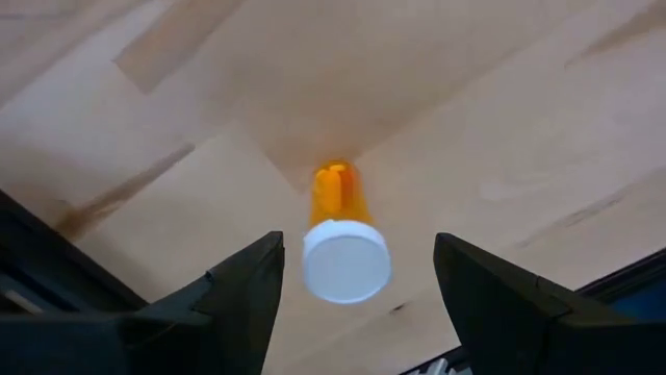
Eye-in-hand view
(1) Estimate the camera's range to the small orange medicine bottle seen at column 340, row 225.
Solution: It's about 10.4 centimeters away.
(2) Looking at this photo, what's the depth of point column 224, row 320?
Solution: About 6.1 centimeters.
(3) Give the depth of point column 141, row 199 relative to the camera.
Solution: It's 16.2 centimeters away.
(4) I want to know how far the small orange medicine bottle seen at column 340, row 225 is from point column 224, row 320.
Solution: Around 5.0 centimeters.
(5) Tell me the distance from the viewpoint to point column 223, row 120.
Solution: It's about 14.6 centimeters away.
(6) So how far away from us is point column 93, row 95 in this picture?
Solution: 13.8 centimeters.
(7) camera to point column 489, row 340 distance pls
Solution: 7.6 centimeters.
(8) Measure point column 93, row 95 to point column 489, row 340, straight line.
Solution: Around 16.6 centimeters, point to point.
